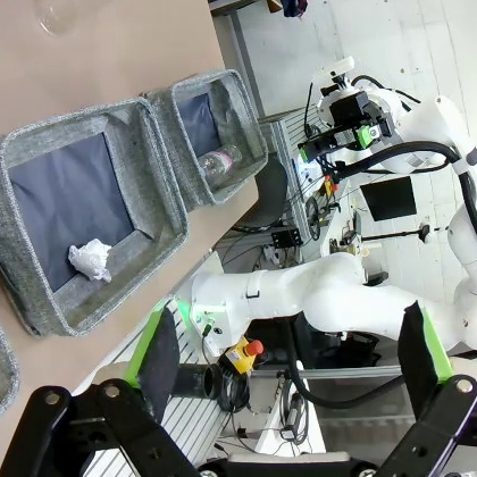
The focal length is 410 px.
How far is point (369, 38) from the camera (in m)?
3.151
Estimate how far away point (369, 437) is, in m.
2.835
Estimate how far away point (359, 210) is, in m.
3.272
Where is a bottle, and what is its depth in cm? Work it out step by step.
Location: (217, 164)
Edges: (215, 150), (228, 175)
Apparent size = √((228 − 215)² + (175 − 150)²) = 28 px
Real size ≈ 5.6 cm
Depth = focal length × real size ÷ apparent size = 410 × 5.6 ÷ 28 = 82.0 cm
